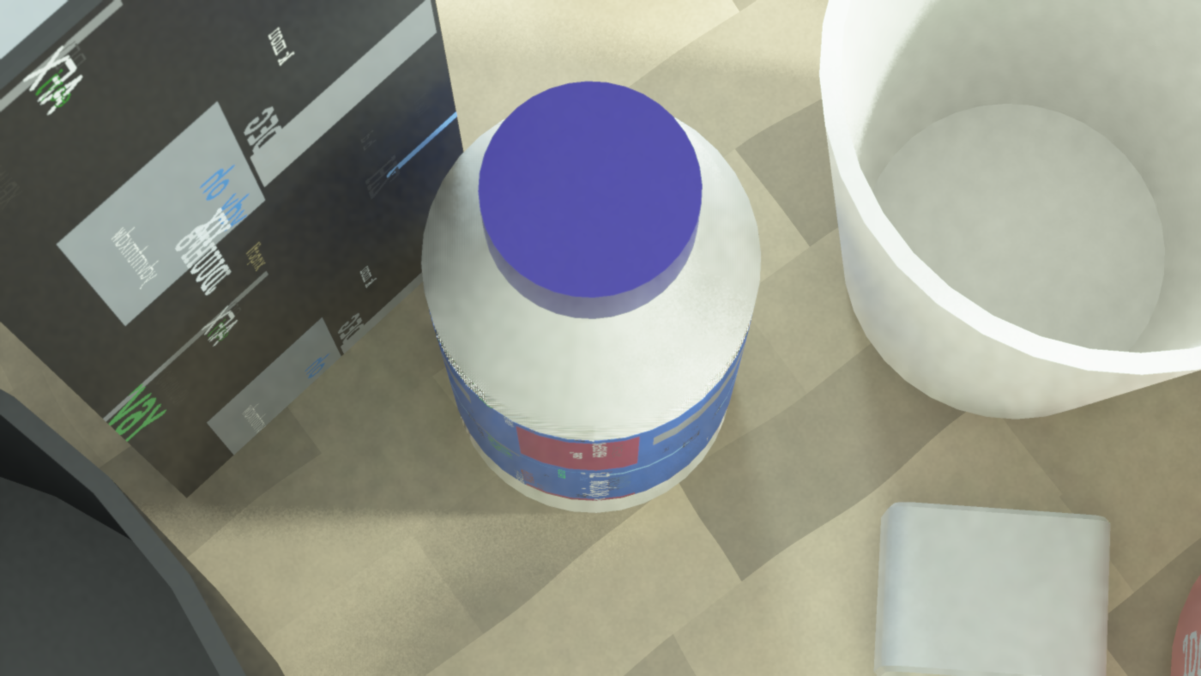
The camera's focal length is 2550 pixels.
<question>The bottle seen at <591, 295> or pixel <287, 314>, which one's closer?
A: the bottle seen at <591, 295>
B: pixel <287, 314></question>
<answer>A</answer>
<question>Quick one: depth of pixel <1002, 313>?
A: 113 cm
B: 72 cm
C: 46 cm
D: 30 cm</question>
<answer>C</answer>
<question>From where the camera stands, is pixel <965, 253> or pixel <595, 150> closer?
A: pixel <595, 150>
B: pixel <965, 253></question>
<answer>A</answer>
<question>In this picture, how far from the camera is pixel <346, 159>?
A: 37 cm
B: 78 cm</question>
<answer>A</answer>
